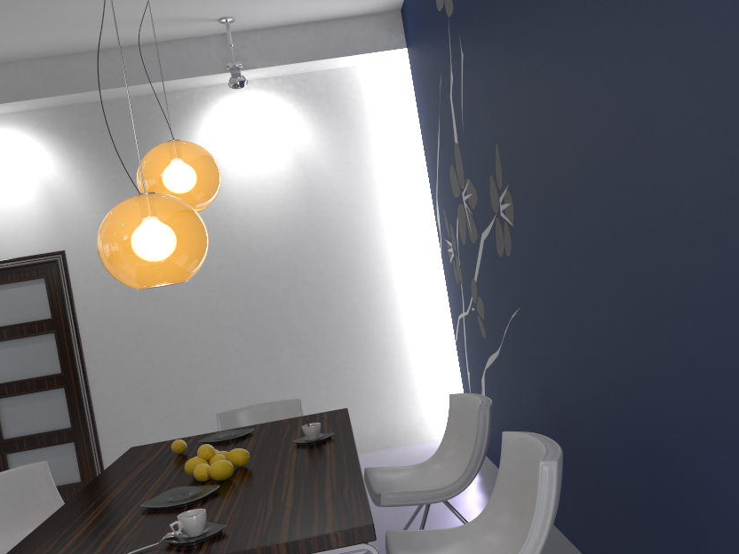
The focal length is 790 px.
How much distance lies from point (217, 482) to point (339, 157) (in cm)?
408

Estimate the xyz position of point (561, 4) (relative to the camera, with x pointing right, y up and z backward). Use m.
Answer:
(0.68, 0.96, -2.77)

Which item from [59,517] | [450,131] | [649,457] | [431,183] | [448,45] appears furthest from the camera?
[431,183]

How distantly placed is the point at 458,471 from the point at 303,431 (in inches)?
29.6

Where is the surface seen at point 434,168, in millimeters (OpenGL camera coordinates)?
(493, 819, -5947)

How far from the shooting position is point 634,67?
7.43 feet

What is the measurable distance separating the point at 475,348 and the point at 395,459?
1268mm

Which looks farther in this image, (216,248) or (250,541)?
(216,248)

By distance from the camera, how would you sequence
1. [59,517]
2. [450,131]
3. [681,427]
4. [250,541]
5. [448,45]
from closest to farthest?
[250,541]
[681,427]
[59,517]
[448,45]
[450,131]

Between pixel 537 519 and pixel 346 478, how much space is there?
65 centimetres

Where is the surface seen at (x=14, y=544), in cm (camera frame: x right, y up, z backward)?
(-164, -124, -368)

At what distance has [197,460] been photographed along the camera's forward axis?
304 centimetres

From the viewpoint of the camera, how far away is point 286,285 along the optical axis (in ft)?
21.5

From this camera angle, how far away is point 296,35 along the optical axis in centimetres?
628

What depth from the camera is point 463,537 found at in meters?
2.77

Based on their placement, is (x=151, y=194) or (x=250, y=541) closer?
(x=250, y=541)

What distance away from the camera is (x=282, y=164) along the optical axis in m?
6.56

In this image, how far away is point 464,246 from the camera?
5.26 metres

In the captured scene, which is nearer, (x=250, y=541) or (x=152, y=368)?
(x=250, y=541)

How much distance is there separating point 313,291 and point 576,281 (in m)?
3.71

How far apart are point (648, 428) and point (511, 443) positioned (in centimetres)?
49

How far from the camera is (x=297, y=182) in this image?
656cm

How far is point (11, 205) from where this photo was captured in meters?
6.42
